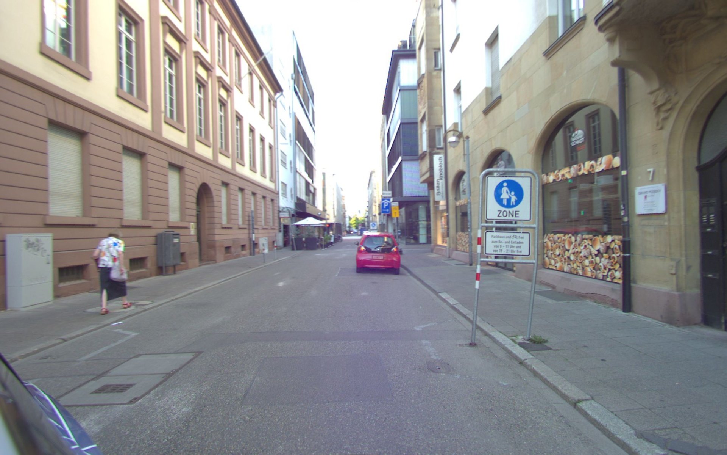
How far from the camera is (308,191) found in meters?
52.9

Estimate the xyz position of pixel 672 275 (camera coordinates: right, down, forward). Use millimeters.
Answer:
(4300, 646, 5160)

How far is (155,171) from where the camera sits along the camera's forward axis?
1316cm

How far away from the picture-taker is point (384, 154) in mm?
57857

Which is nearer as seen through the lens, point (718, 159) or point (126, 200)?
point (718, 159)

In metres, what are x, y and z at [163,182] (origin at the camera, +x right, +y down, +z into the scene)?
(-7.02, -1.52, 13.63)

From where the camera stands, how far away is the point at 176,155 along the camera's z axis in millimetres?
14707

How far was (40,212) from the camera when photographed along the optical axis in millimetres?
8390

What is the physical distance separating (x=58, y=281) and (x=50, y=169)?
2.58 meters

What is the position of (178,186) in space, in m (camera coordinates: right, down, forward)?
(-7.27, -1.56, 15.29)

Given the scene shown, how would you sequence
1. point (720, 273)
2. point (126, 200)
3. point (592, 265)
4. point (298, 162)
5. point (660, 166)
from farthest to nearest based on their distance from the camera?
1. point (298, 162)
2. point (126, 200)
3. point (592, 265)
4. point (660, 166)
5. point (720, 273)

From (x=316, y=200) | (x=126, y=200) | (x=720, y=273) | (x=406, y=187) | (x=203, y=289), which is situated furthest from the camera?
(x=316, y=200)

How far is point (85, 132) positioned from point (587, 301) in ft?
40.1

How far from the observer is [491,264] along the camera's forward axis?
12.8 metres

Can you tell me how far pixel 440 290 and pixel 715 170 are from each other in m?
5.53

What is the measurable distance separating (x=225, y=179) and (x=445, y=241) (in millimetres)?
12156

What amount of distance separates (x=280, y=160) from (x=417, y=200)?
13063mm

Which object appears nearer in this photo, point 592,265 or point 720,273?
point 720,273

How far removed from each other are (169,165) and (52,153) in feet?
18.4

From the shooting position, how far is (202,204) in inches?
720

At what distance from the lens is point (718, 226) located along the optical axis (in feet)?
15.6

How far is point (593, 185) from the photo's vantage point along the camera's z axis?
26.0ft

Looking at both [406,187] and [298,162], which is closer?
[406,187]
